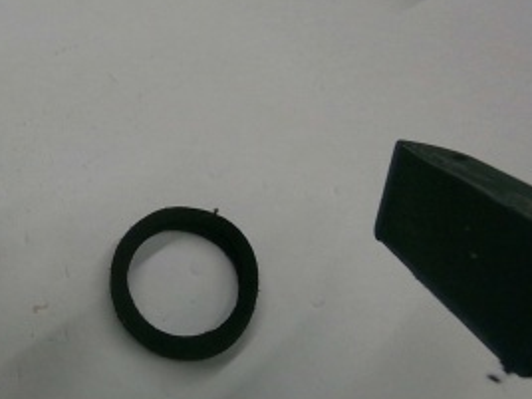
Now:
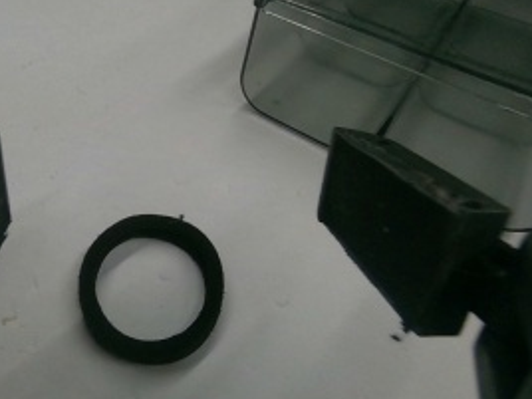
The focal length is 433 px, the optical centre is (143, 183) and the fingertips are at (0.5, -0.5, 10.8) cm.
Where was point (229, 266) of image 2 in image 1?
[265, 264]
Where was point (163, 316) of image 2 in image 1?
[194, 311]
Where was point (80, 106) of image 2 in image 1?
[112, 94]
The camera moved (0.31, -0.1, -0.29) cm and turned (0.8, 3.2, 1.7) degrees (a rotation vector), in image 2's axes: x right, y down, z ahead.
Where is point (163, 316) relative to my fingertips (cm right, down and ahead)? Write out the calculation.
In image 1: (194, 311)
Lens distortion: small
Corrected for the turn = (194, 311) rotated by (-0.8, -3.2, -1.7) degrees = (174, 316)
Parallax in x = 174 - 163 = 11 px
Pixels from centre = 174 - 143 = 31 px
Depth = (focal length * move right - pixels from centre * move ahead) / parallax = (433 * 0.31 - 31 * (-0.29)) / 11 = (134.23 - (-8.99)) / 11 = 143.22 / 11 = 13.0 cm
Right of the camera = (x - centre x) * depth / focal length = (163 - 143) * 13.0 / 433 = 0.6 cm
Down from the camera = (y - centre y) * depth / focal length = (316 - 183) * 13.0 / 433 = 4.0 cm
From the fingertips = (right, down, depth) - fingertips = (0.6, 4.0, 13.0) - (0.5, -0.5, 10.8) = (0.1, 4.5, 2.2) cm
If I closed now, would that point be between the fingertips? no
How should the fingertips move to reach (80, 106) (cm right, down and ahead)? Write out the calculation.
In image 1: (112, 94)
Lens distortion: small
Corrected for the turn = (112, 94) rotated by (-0.8, -3.2, -1.7) degrees = (85, 101)
Parallax in x = 85 - 80 = 5 px, too small to triangulate
Depth: about 18.6 cm
Right of the camera = (x - centre x) * depth / focal length = (80 - 143) * 18.6 / 433 = -2.7 cm
Down from the camera = (y - centre y) * depth / focal length = (106 - 183) * 18.6 / 433 = -3.3 cm
From the fingertips = (right, down, depth) - fingertips = (-2.7, -3.3, 18.6) - (0.5, -0.5, 10.8) = (-3.2, -2.8, 7.8) cm
If I closed now, would that point be between the fingertips? no
